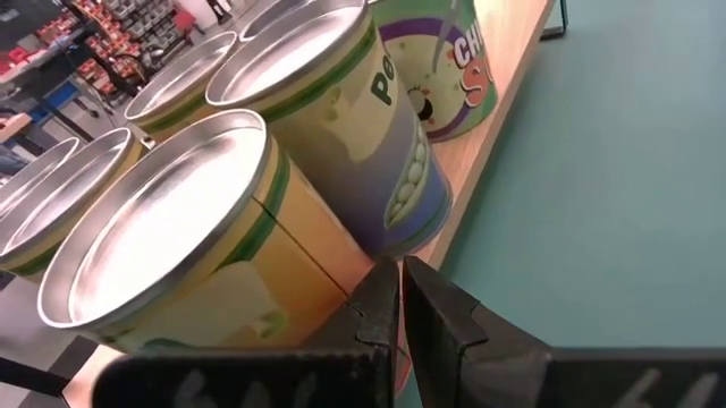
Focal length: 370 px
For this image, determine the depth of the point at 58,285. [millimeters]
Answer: 86
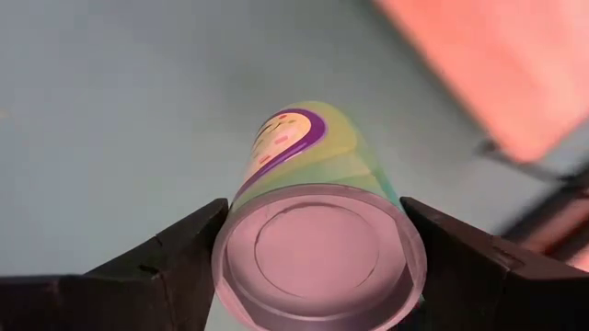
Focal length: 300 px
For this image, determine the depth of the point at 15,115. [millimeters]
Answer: 254
